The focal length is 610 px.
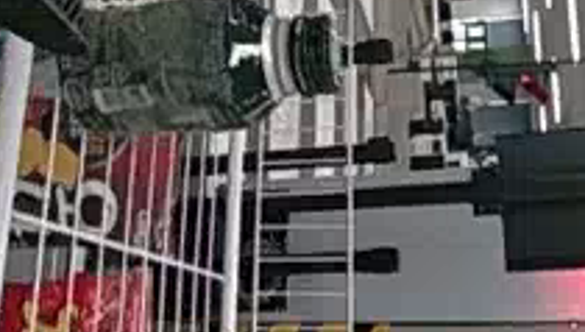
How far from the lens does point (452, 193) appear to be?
136.6 centimetres

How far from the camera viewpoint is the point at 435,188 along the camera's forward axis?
1.38 m

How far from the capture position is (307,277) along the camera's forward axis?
2.25 meters

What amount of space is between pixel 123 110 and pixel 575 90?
22.922 feet

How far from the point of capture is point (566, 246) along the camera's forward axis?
4.445ft

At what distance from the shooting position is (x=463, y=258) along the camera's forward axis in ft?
6.80

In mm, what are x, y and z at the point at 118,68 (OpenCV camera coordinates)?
(-79, -44, 287)

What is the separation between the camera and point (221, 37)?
274 millimetres

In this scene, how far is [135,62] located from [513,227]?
1255 mm

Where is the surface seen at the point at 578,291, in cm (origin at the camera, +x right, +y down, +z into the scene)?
(95.4, 41.8, 193.3)

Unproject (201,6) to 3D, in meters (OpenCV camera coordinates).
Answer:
(-0.040, -0.071, 0.282)

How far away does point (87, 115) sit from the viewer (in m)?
0.30

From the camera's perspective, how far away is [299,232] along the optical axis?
230.3cm

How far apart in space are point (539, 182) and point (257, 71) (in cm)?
121.4

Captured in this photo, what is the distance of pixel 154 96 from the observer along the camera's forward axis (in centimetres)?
28.6
